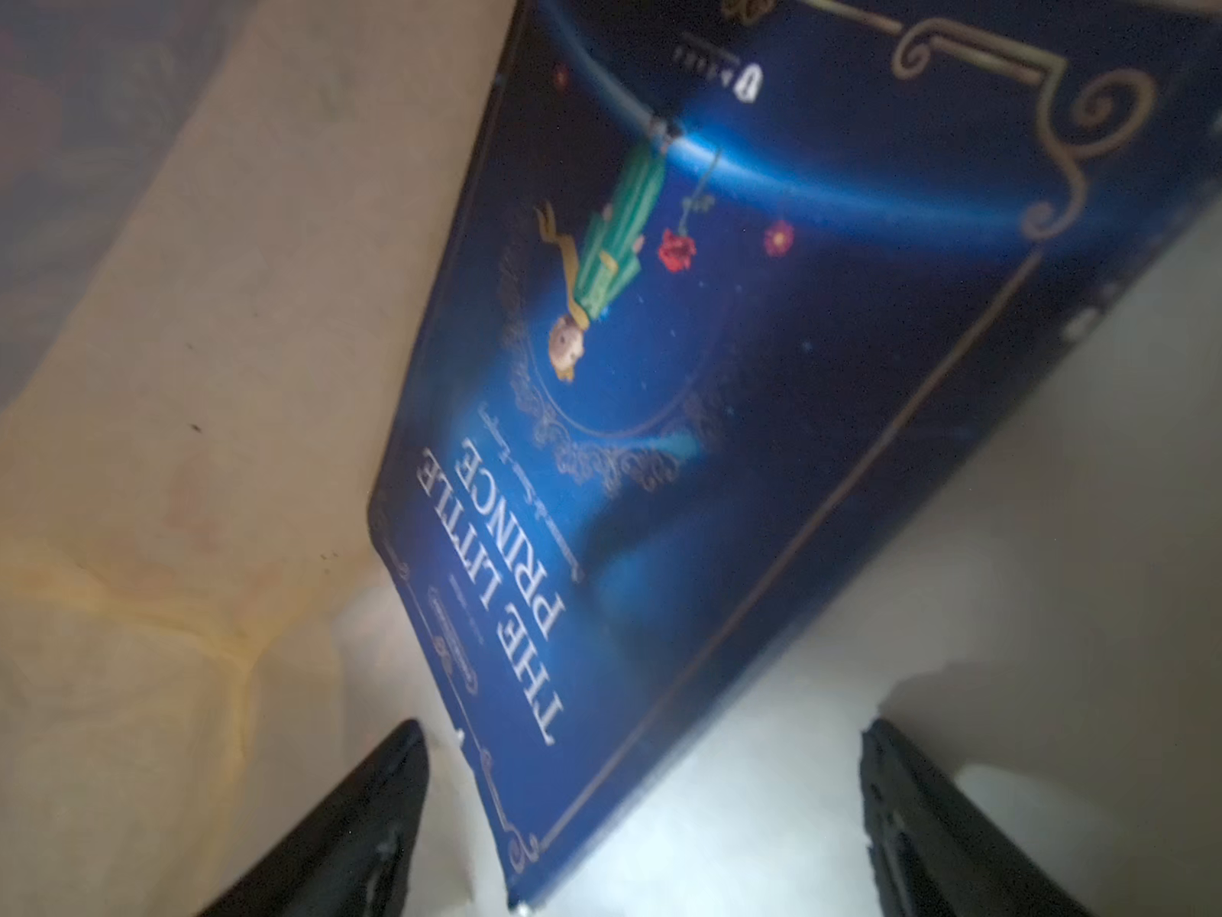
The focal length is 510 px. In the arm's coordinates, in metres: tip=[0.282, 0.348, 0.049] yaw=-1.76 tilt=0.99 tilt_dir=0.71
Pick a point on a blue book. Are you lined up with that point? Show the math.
Blue book: pixel (803, 218)
Where the gripper would land if it went straight down: (687, 730)
Error right in the image ≈ 0.030 m
Error up in the image ≈ 0.085 m
Image right, in the arm's axes = (cos(yaw), sin(yaw)) = (cos(-1.76), sin(-1.76)) = (-0.188, -0.982)
Image up, in the arm's axes = (-sin(yaw), cos(yaw)) = (0.982, -0.188)
Move = error right × image right + error up × image up = 0.030 × (-0.188, -0.982) + 0.085 × (0.982, -0.188) = (0.078, -0.045) m
Goal = tip + move = (0.282, 0.348) + (0.078, -0.045) = (0.360, 0.303) m
Length of the move = √(0.078² + (-0.045)²) = 0.090 m
Lined up (within 0.02 m)? 0.090 ≥ 0.02, so no
